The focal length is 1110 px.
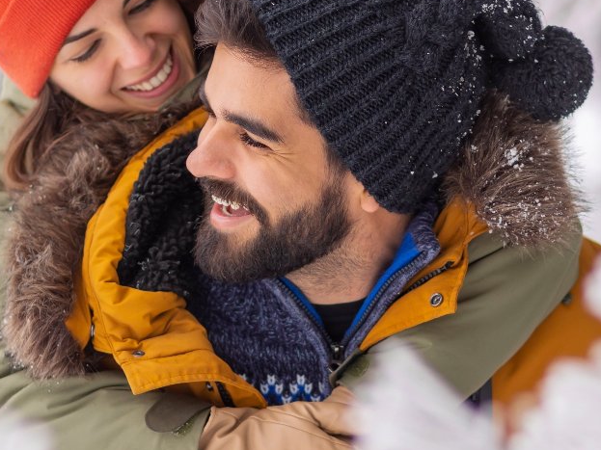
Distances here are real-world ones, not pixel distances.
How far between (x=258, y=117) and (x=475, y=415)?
110 centimetres

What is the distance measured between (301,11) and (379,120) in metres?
0.18

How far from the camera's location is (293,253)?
5.26 feet

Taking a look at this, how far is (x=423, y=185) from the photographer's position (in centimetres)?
161

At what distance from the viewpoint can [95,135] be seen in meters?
1.73

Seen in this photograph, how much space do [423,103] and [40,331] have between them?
0.60 m

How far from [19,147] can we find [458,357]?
2.65ft

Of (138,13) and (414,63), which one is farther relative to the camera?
(138,13)

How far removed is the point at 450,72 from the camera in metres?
1.53

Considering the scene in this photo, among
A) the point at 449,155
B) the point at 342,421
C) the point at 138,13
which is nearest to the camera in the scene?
the point at 342,421

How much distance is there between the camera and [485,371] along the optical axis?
1515mm

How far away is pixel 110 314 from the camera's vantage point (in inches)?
58.0

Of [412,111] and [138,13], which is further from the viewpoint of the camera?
[138,13]

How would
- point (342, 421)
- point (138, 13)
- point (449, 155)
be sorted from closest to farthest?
point (342, 421) → point (449, 155) → point (138, 13)

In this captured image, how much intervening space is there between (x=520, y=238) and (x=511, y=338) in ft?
0.47

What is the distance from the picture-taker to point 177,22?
192cm

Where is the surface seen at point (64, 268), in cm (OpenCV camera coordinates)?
(-33, 6, 153)

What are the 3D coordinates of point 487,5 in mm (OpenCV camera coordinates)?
(249, -292, 1487)

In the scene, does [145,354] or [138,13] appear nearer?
[145,354]

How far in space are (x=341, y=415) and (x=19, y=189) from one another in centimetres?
71

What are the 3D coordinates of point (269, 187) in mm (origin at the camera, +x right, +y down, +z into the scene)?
(-44, -53, 1565)

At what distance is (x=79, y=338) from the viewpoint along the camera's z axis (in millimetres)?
1533

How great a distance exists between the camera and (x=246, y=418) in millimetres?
1418
